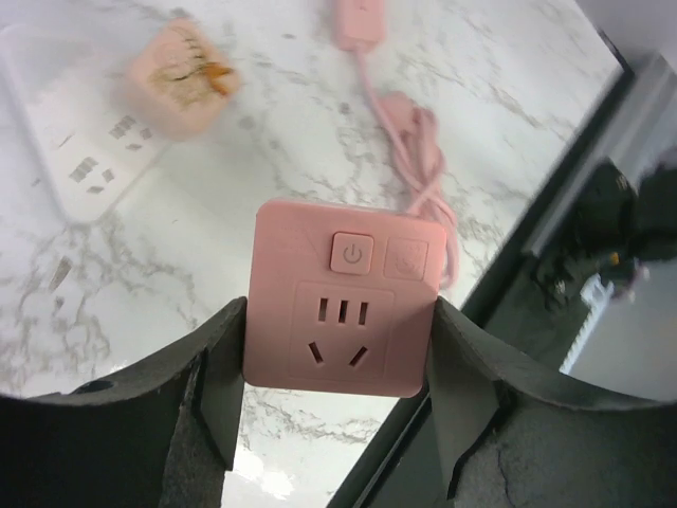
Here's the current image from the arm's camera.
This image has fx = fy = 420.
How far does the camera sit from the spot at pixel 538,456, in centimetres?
6.1 cm.
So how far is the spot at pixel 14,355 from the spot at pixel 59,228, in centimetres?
9.7 cm.
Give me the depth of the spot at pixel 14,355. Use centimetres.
29.8 cm.
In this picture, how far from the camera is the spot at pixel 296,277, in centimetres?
12.5 cm.
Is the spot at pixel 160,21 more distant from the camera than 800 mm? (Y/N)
N.
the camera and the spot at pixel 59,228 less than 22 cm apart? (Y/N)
N.
